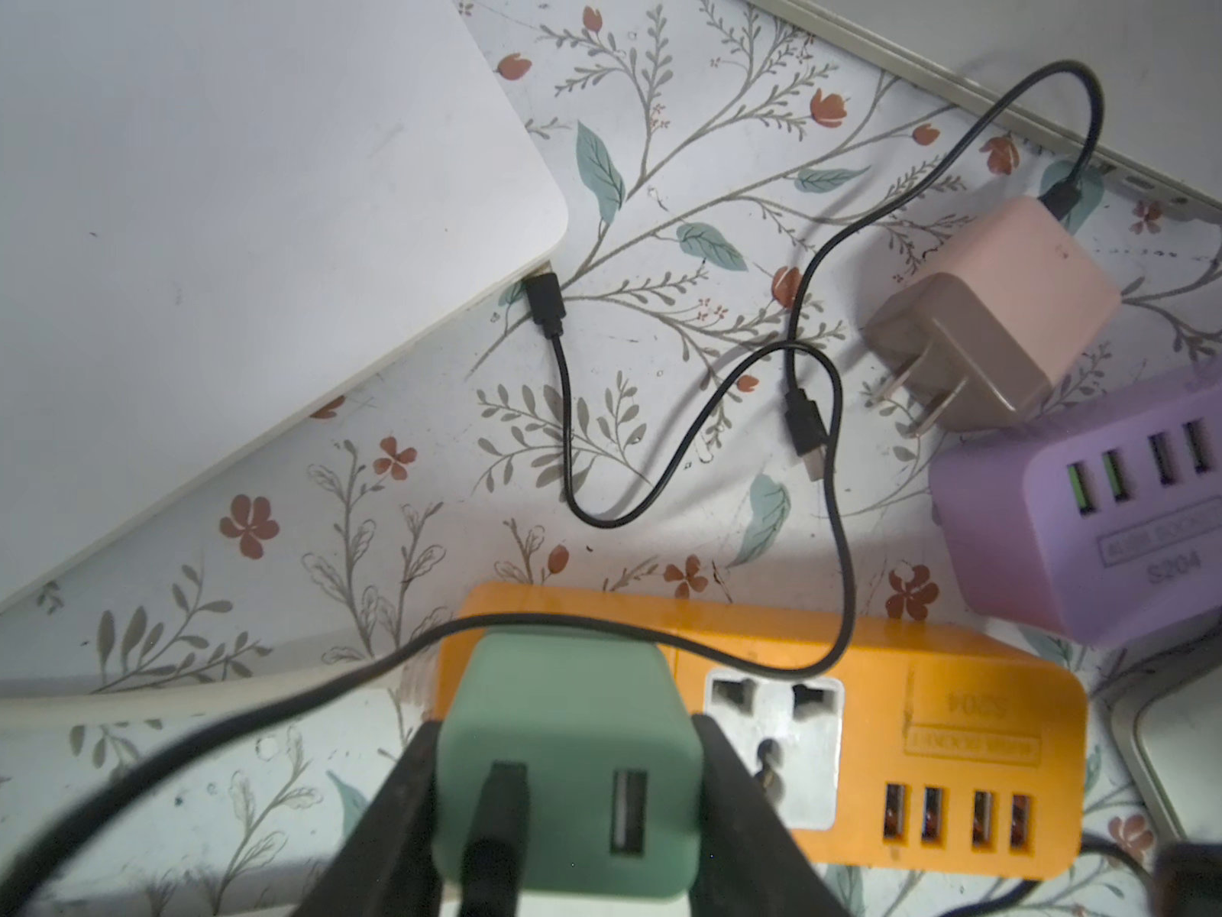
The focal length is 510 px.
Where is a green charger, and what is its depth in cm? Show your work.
Position in the image: (571, 708)
Endpoints: (436, 752), (702, 771)
Size in the image = sqrt((702 - 436)**2 + (771 - 752)**2) = 267 px
Real size ~ 4.0 cm
Distance = focal length * real size / size in the image = 510 * 4.0 / 267 = 7.6 cm
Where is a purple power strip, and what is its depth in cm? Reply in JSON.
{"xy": [1121, 517], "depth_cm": 12.1}
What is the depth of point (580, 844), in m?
0.075
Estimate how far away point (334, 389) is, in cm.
13.1
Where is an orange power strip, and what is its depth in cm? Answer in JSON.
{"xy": [963, 720], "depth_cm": 11.6}
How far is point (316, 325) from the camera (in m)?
0.131
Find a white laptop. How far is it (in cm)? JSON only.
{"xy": [199, 199], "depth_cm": 13.1}
